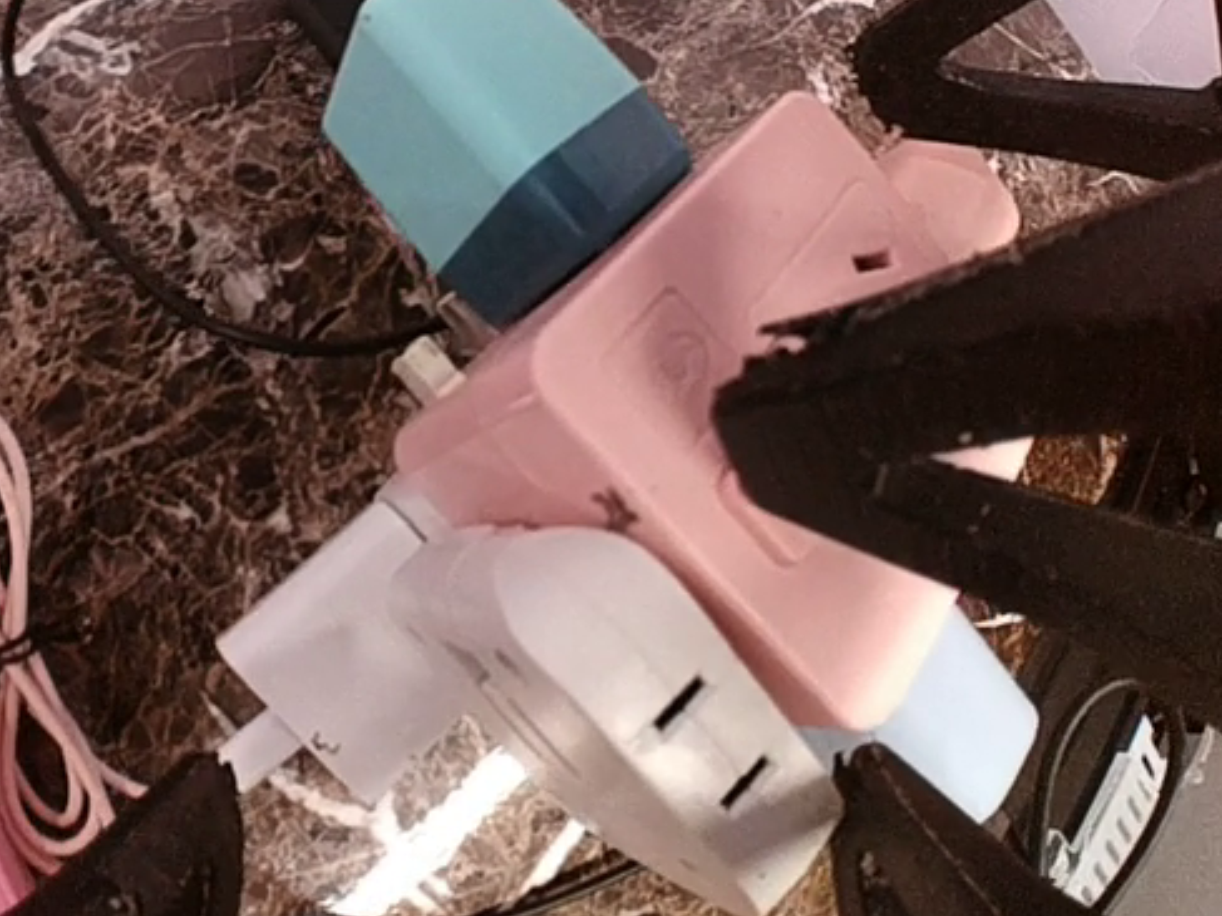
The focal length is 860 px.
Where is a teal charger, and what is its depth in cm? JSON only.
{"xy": [488, 119], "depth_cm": 10.4}
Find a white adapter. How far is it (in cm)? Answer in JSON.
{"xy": [593, 663], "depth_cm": 7.6}
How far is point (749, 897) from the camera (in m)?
0.078
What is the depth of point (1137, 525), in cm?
6.1
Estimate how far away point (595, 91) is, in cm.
10.9
